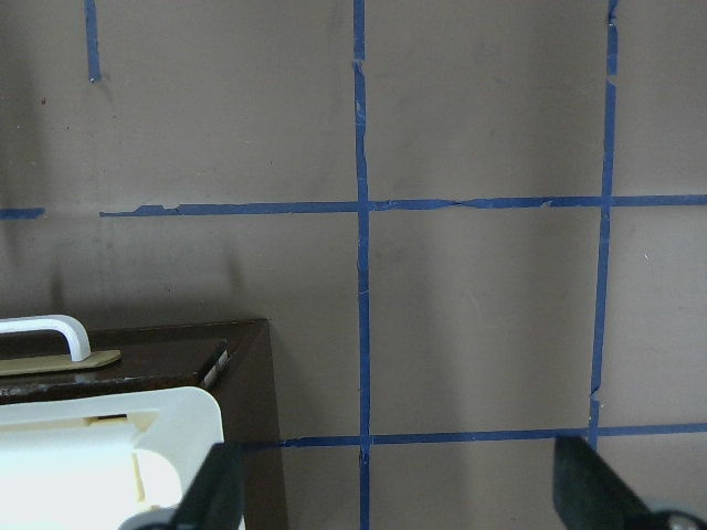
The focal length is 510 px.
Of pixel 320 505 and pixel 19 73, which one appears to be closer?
pixel 19 73

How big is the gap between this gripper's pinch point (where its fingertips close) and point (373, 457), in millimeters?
397

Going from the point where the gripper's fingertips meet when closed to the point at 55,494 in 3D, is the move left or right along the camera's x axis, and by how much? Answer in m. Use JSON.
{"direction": "left", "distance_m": 0.146}

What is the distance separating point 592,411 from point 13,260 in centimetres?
59.5

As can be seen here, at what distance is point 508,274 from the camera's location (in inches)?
19.98

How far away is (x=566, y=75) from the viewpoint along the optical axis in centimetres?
48.2

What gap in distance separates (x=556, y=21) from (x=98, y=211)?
0.46 m

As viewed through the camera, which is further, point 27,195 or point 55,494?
point 27,195

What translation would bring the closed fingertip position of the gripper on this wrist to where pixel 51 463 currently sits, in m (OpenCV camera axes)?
(-0.150, 0.033, 0.072)

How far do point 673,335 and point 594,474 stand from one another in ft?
1.58

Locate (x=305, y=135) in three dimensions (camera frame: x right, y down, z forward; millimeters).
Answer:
(-47, -122, 483)

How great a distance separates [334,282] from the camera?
50.4 centimetres

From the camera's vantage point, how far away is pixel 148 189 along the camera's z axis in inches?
19.12

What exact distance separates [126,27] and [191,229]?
191mm

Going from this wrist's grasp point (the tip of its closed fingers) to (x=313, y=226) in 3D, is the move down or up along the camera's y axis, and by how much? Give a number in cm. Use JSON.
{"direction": "up", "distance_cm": 9.5}

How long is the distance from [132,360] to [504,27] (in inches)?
16.86

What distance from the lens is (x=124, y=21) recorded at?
46.4 centimetres

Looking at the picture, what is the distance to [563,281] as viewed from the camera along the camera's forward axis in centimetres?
51.0

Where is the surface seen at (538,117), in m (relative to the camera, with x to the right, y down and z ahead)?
(0.173, -0.140, 0.487)

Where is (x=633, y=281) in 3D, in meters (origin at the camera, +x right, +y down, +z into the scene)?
(0.277, 0.016, 0.512)

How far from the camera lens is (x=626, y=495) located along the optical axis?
0.367 feet

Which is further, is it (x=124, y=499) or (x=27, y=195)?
(x=27, y=195)

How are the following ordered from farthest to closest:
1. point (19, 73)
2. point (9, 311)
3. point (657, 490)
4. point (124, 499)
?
point (657, 490) → point (9, 311) → point (19, 73) → point (124, 499)

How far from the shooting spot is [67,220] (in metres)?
0.49

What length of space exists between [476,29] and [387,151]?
0.452 feet

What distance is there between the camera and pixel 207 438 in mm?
259

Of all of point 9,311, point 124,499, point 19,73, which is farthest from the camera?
point 9,311
